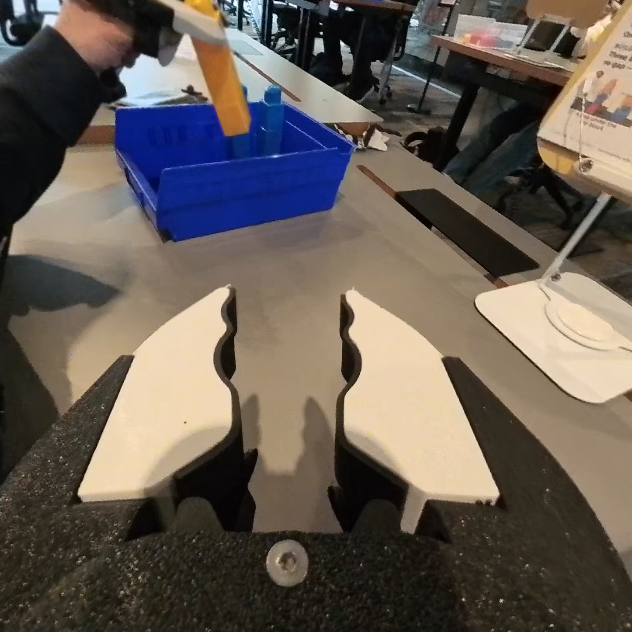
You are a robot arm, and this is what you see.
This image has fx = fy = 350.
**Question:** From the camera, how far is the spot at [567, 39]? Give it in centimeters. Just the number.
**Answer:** 183.7

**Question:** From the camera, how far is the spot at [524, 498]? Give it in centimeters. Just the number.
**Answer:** 6.3

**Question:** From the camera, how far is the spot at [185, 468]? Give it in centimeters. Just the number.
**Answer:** 6.2

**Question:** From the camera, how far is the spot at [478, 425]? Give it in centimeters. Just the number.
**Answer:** 7.6

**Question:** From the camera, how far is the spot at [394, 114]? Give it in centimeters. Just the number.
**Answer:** 355.6

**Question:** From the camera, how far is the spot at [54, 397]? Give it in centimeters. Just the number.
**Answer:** 27.6

